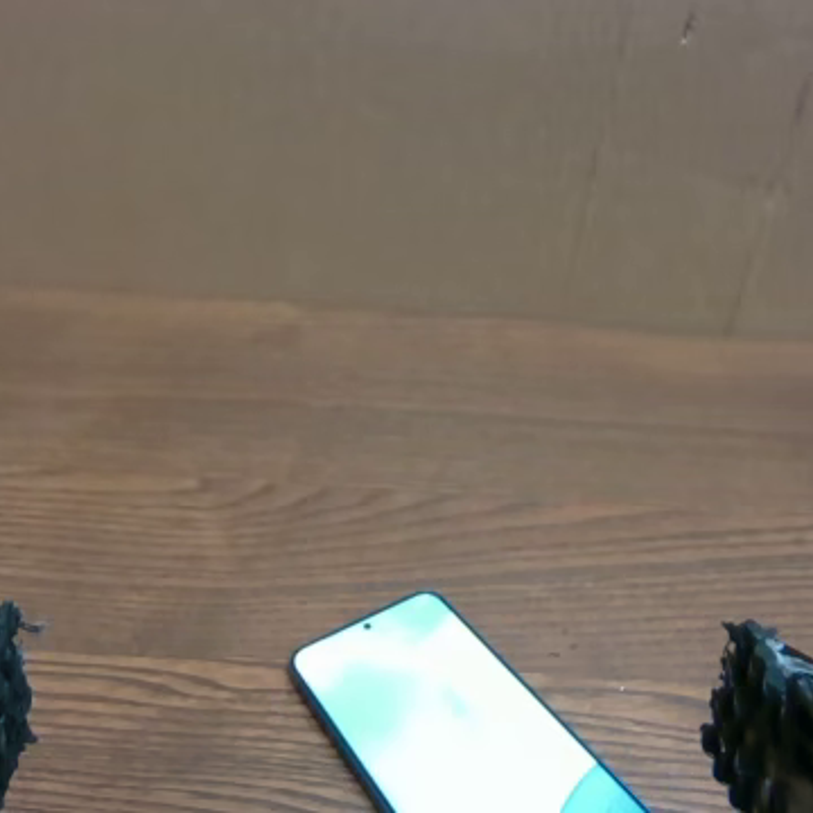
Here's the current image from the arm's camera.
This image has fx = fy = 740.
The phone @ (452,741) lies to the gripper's right.
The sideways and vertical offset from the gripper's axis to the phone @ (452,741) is 0.027 meters to the right and 0.154 meters down.
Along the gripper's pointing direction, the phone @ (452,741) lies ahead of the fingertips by 0.115 meters.
